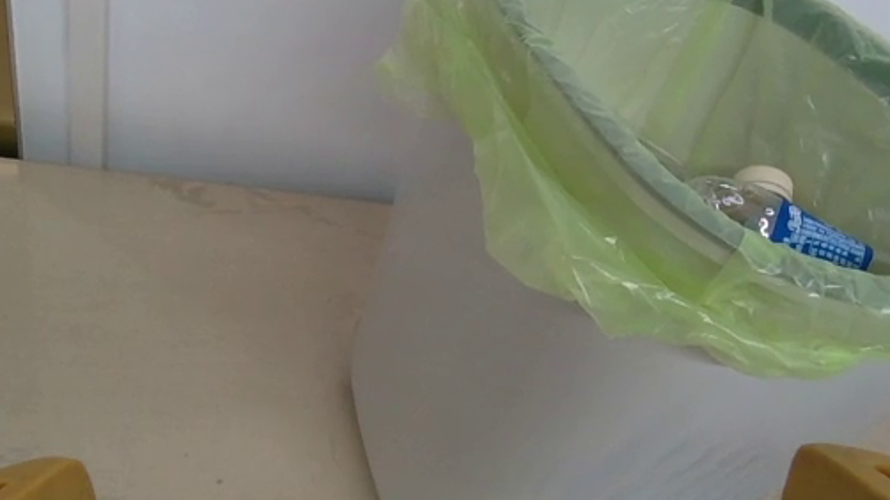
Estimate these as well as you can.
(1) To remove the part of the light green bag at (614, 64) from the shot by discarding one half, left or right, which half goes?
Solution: right
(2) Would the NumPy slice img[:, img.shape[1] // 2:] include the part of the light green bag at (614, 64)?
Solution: yes
